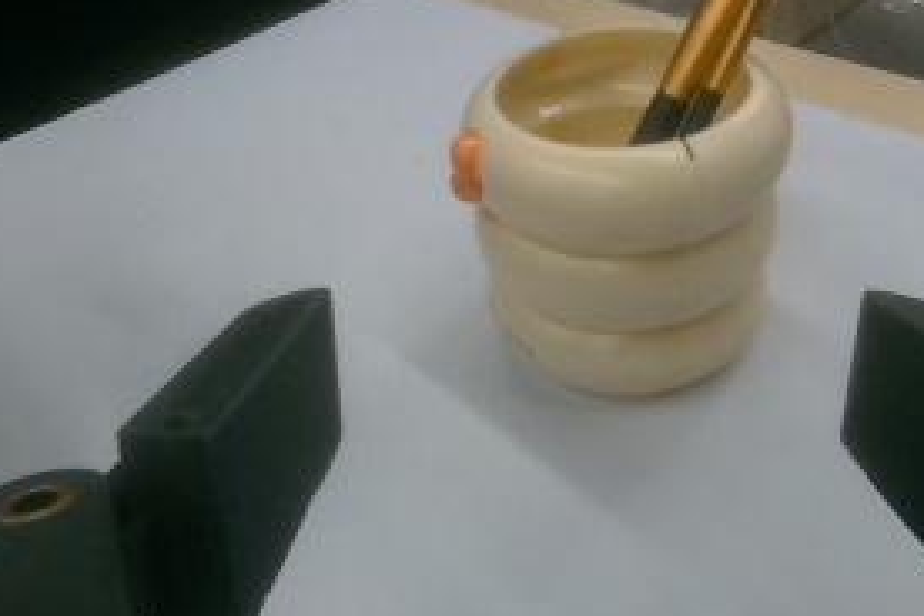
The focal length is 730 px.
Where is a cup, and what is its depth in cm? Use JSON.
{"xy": [627, 232], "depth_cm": 20.3}
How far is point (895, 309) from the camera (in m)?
0.090
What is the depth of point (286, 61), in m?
0.496
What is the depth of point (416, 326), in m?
0.297
